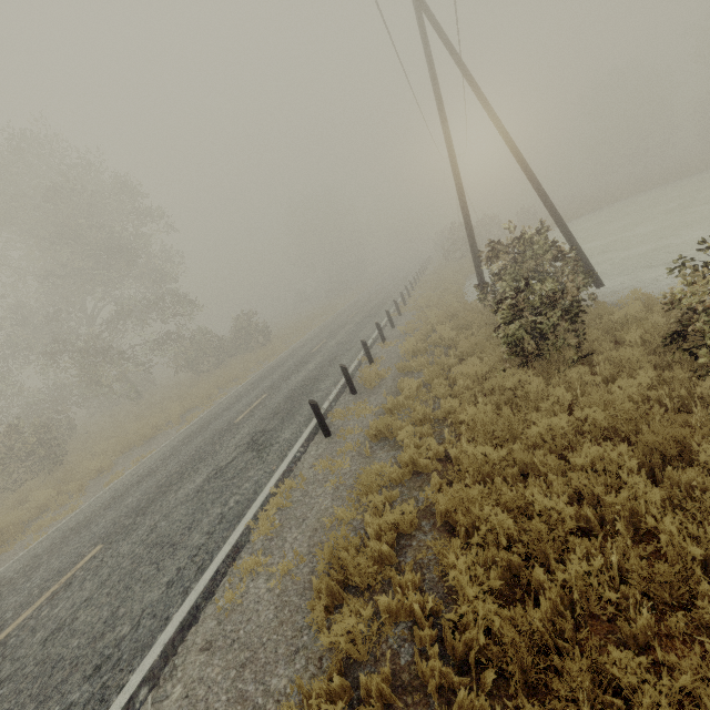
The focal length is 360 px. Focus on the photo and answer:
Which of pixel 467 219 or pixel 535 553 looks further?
pixel 467 219

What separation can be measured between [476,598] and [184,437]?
12.0 meters

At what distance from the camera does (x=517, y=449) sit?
18.7 feet

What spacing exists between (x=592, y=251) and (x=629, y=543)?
19601 mm

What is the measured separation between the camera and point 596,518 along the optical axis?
4.25 metres

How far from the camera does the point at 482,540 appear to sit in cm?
425

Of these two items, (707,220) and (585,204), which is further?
(585,204)

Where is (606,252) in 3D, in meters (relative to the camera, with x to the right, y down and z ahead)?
(12.46, -5.09, 17.61)

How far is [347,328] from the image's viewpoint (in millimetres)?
21641

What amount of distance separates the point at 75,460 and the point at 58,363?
24.6 ft

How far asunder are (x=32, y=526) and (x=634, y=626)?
47.5 ft

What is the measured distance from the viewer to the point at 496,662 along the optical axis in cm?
306

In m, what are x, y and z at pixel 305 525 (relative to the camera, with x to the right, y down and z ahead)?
(-0.84, 2.91, 6.06)

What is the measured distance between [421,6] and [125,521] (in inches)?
667

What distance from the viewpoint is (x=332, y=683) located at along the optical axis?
321cm

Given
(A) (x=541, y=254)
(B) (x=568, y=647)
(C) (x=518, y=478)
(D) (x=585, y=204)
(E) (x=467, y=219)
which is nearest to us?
(B) (x=568, y=647)

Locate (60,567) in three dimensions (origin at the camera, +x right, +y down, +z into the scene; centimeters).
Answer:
(-611, 440, 736)

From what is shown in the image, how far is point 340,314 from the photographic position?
30438 millimetres

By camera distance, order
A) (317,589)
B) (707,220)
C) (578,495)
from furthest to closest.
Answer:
(707,220), (578,495), (317,589)

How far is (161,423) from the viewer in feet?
55.6

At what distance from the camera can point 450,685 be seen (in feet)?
10.6

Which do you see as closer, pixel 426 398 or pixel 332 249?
pixel 426 398

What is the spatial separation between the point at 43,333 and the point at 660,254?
33.3 metres
